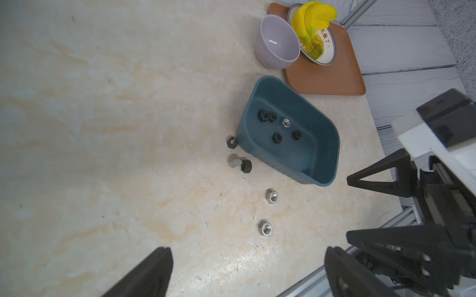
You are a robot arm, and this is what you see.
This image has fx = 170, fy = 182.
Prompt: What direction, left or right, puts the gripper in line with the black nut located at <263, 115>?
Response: I'm going with right.

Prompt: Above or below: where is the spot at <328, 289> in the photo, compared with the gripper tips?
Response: In the photo, the spot at <328, 289> is below the gripper tips.

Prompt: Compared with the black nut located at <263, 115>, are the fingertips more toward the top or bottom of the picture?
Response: The fingertips are nearer the bottom of the picture than the black nut located at <263, 115>.

